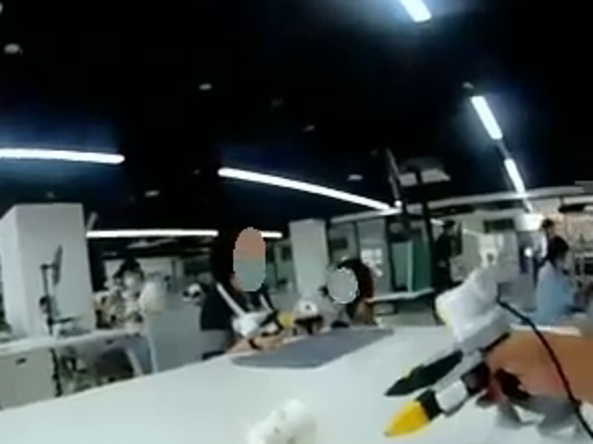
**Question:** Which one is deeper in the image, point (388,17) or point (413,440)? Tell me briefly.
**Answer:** Point (388,17), by depth.

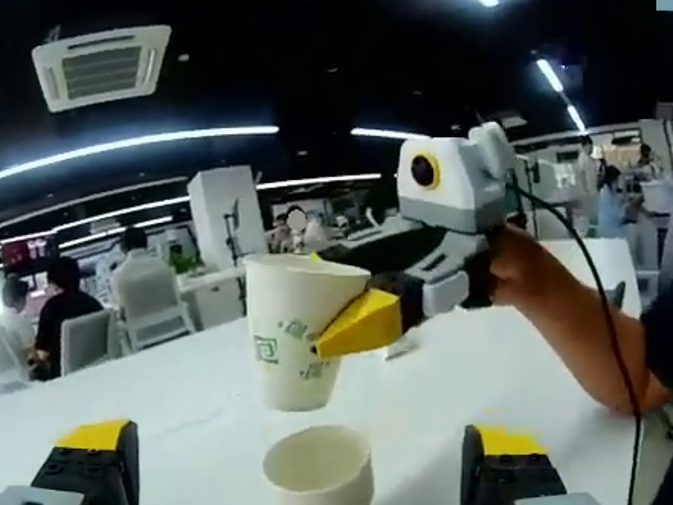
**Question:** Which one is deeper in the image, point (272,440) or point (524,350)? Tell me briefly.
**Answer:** Point (524,350), by depth.

